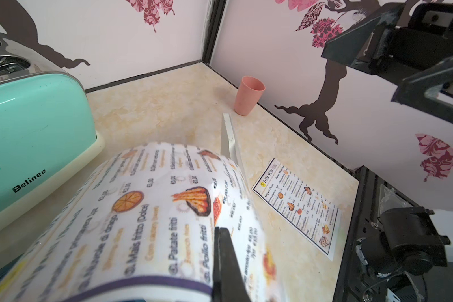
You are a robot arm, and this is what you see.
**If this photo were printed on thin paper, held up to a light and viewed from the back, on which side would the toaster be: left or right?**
right

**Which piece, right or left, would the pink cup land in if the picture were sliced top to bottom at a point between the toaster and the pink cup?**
right

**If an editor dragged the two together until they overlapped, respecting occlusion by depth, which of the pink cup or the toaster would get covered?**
the pink cup

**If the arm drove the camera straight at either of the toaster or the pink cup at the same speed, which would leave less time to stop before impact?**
the toaster

